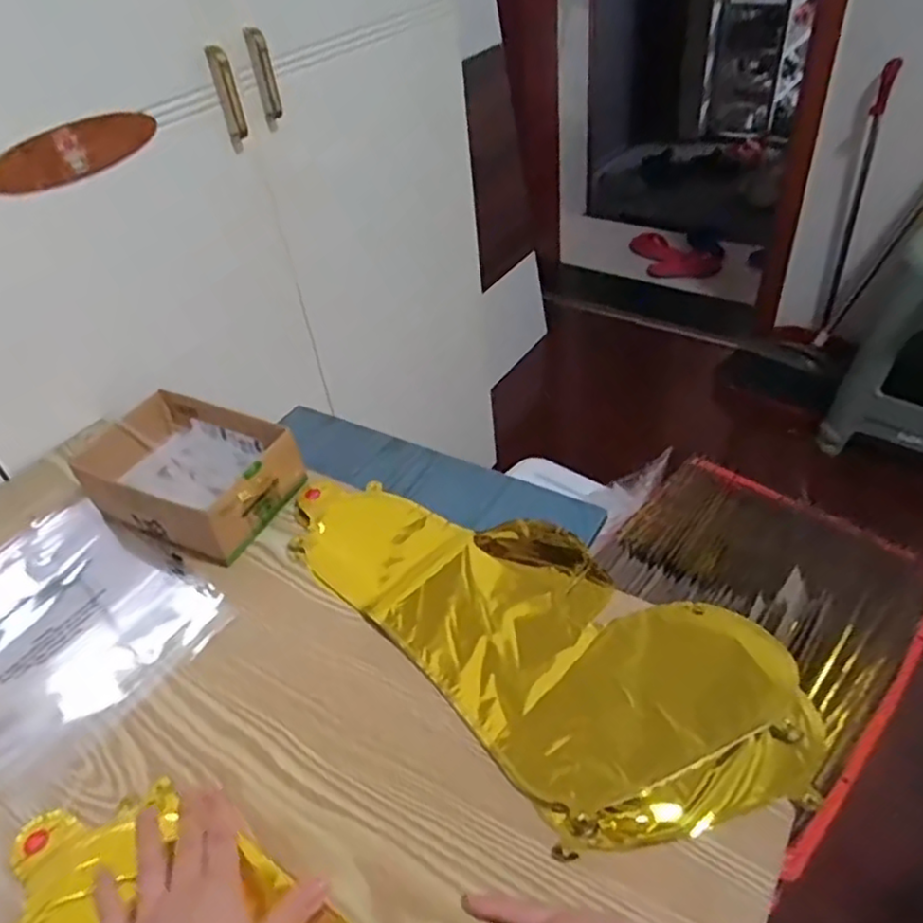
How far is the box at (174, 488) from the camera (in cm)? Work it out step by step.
Endpoints: (100, 433), (282, 507)
True size ≈ 19.3 cm
Size in the image = √((282 − 100)² + (507 − 433)²) = 196 px
Focal length ≈ 690 px
Distance from the camera = focal length × true size / size in the image = 690 × 19.3 / 196 = 67.9 cm
